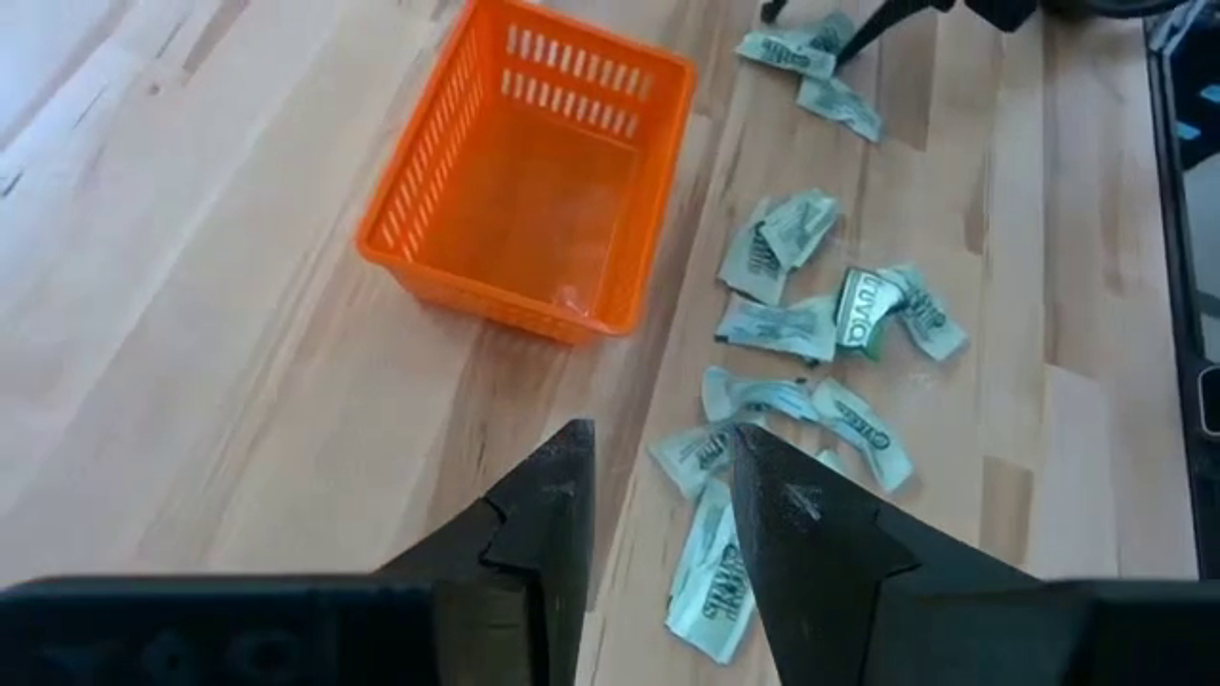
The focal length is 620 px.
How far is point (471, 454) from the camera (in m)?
0.267
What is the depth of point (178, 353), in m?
0.256
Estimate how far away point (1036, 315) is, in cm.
36.2
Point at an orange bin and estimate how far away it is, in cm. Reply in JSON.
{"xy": [515, 216], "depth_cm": 31.0}
